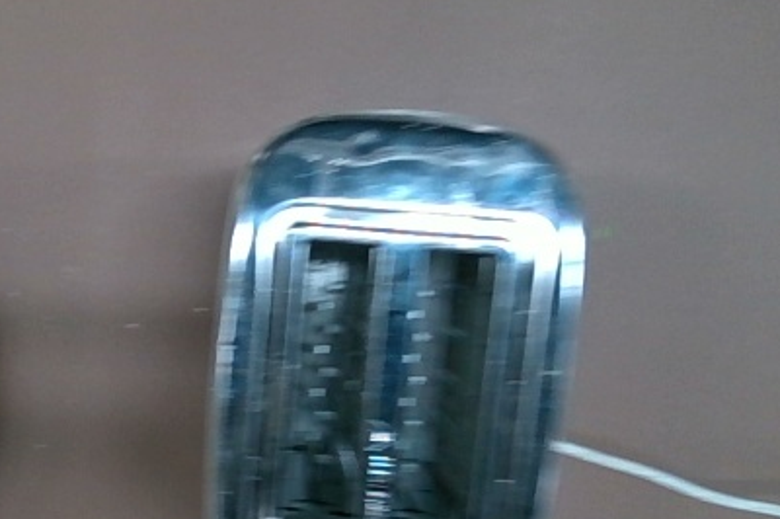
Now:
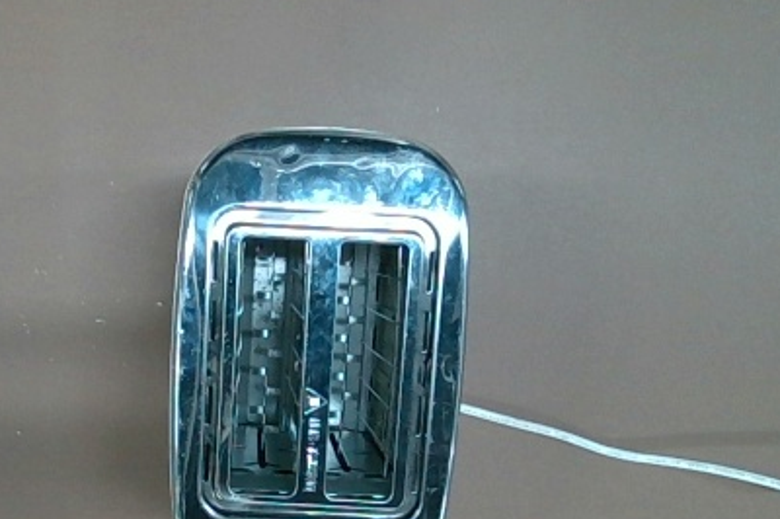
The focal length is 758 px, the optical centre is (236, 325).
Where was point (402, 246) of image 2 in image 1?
[489, 255]
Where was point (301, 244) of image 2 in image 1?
[367, 249]
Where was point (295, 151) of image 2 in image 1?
[371, 139]
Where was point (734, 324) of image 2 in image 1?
out of view
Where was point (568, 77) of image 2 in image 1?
[676, 65]
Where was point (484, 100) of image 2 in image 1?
[576, 90]
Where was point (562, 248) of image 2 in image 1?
[660, 262]
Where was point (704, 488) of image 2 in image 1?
out of view
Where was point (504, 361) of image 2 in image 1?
[586, 388]
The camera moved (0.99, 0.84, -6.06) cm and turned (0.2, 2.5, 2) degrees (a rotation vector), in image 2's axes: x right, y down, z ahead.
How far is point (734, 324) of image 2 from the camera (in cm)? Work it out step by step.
Same point in image 1: out of view, so can't triangulate
Depth ~ 56.9 cm
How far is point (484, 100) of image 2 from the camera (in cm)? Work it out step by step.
Same point in image 1: (576, 90)
Lens distortion: small
Corrected for the turn = (576, 90) rotated by (-0.2, -2.5, -2) degrees = (529, 86)
Shift in x = 529 - 484 = 45 px
Pixels from centre = 529 - 236 = 293 px
Depth = (focal length * move right - pixels from centre * move ahead) / shift = (758 * 0.99 - 293 * (-6.06)) / 45 = (750.42 - (-1775.58)) / 45 = 2526 / 45 = 56.1 cm
